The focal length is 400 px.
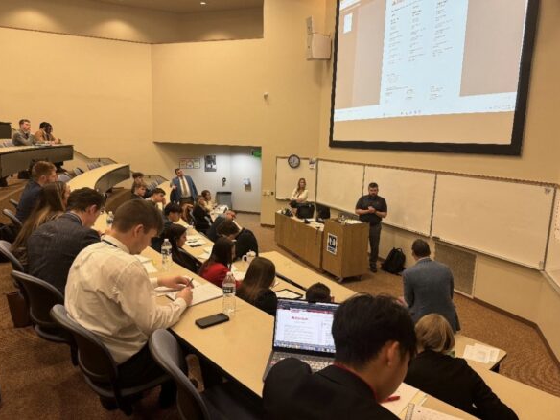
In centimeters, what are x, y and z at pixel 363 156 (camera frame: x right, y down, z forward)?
(158, -100, 754)

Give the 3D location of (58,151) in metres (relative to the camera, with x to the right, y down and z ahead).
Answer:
(-4.55, -1.19, 8.24)

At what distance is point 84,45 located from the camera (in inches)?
389

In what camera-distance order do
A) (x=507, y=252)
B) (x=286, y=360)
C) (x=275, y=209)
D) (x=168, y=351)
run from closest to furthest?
(x=286, y=360) → (x=168, y=351) → (x=507, y=252) → (x=275, y=209)

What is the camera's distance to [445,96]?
5.56m

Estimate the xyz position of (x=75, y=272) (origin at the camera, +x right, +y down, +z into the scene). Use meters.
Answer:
(-1.04, 0.32, 2.04)

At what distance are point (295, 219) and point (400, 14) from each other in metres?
3.77

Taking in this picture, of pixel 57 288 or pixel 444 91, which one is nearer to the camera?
pixel 57 288

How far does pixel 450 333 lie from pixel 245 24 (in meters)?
11.3

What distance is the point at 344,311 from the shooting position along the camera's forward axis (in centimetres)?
121

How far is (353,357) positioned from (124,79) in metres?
10.9

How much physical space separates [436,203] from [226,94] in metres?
6.14

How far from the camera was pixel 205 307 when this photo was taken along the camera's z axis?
2.51 m

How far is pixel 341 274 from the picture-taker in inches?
236

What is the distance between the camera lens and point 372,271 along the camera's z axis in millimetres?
6652

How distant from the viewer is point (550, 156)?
14.5 feet

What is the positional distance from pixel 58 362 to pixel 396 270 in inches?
195

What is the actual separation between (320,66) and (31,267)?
7499mm

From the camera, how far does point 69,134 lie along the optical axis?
10.0m

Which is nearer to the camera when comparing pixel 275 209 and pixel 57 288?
pixel 57 288

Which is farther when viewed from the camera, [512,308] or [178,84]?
[178,84]

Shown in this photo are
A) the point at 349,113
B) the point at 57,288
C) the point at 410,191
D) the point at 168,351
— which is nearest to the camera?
the point at 168,351

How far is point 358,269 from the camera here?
6.12m
